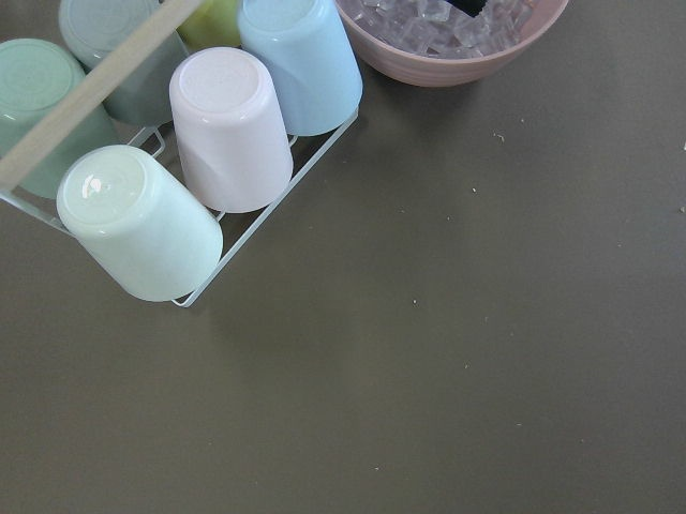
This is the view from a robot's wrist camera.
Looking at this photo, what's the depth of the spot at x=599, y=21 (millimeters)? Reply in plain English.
It's 469 millimeters away.
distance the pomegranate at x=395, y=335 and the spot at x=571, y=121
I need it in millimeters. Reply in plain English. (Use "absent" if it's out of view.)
absent
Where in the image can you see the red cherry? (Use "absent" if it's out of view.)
absent
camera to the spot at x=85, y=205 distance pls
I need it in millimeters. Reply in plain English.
Estimated at 262 millimeters.
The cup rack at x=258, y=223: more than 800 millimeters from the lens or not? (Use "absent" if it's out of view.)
No.
